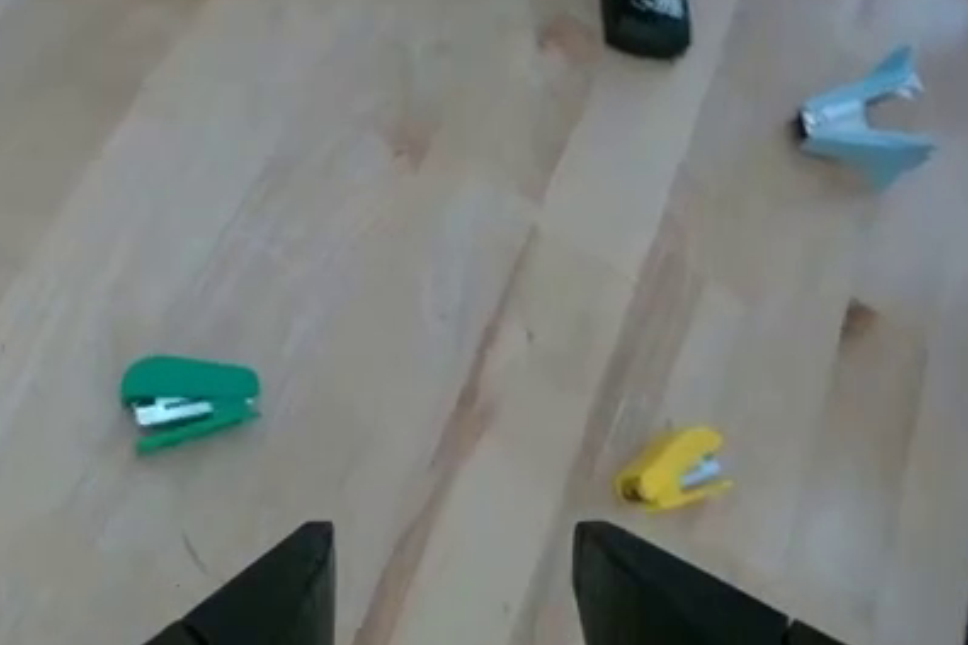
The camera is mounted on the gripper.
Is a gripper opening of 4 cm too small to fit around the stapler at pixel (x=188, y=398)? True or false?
false

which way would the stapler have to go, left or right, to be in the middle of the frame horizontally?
right

